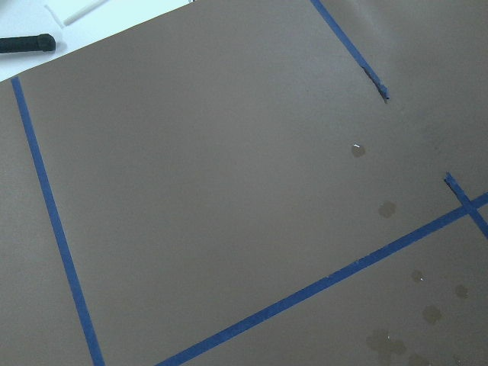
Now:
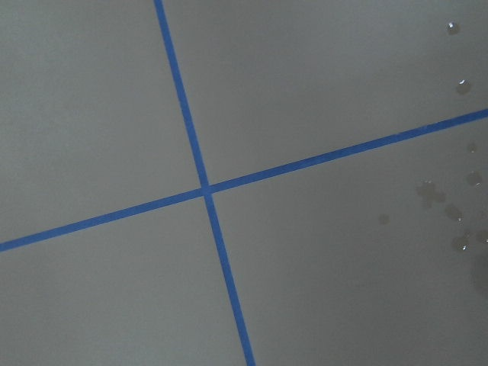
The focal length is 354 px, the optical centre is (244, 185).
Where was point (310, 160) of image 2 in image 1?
[233, 329]
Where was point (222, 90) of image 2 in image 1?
[119, 262]
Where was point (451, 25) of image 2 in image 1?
[356, 146]
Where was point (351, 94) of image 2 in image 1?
[265, 239]
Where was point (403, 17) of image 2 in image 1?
[304, 149]
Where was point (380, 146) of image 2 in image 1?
[311, 296]
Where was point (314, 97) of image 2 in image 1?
[225, 250]
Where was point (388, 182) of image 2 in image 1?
[332, 340]
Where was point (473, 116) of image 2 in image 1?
[408, 239]
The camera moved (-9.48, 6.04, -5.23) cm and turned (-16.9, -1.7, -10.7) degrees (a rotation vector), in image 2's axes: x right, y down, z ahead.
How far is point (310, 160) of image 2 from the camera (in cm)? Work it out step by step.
In image 1: (233, 329)
Lens distortion: small
Without the rotation = (233, 329) rotated by (16.9, 1.7, 10.7) degrees = (229, 215)
Disparity in x = 229 - 310 = -81 px
Pixels from centre = 229 - 244 = -15 px
Depth = (focal length * move right - pixels from centre * move ahead) / disparity = (354 * (-9.48) - (-15) * (-5.23)) / (-81) = (-3355.92 - 78.45) / (-81) = -3434.37 / (-81) = 42.4 cm
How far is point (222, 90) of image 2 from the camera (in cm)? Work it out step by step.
In image 1: (119, 262)
Lens distortion: small
Without the rotation = (119, 262) rotated by (16.9, 1.7, 10.7) degrees = (130, 134)
Disparity in x = 130 - 222 = -92 px
Pixels from centre = 130 - 244 = -114 px
Depth = (focal length * move right - pixels from centre * move ahead) / disparity = (354 * (-9.48) - (-114) * (-5.23)) / (-92) = (-3355.92 - 596.22) / (-92) = -3952.14 / (-92) = 43.0 cm
